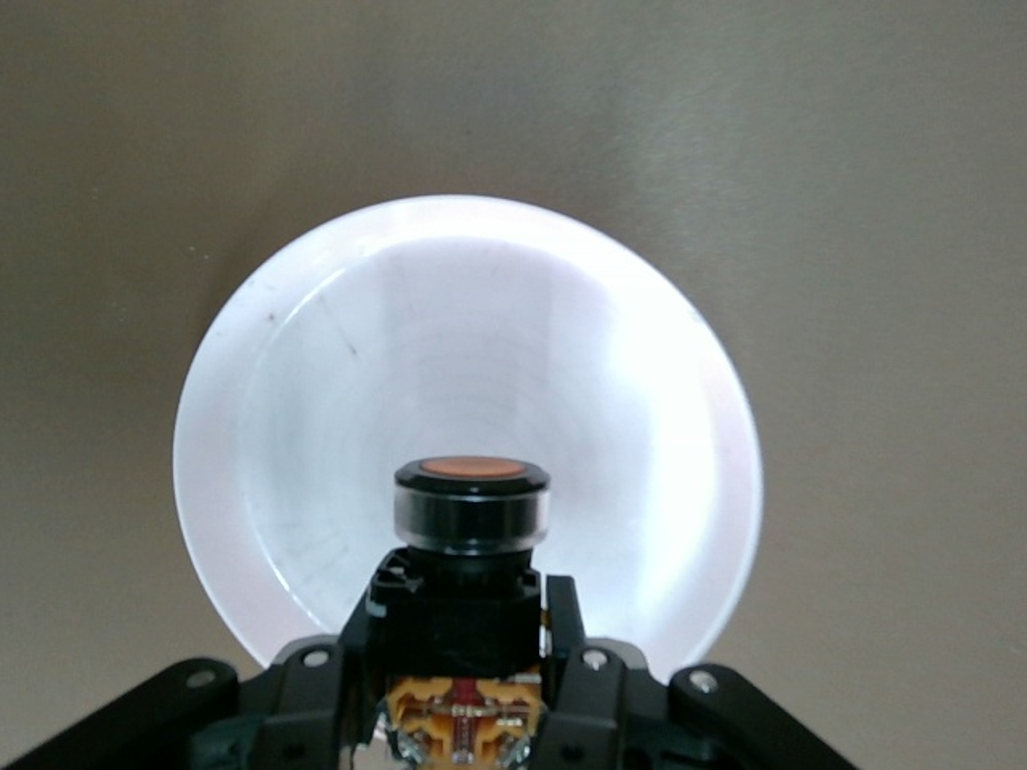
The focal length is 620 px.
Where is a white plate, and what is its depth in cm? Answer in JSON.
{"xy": [446, 324], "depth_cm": 19.7}
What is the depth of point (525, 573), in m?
0.144
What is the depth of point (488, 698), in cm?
13.1
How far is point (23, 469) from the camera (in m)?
0.224
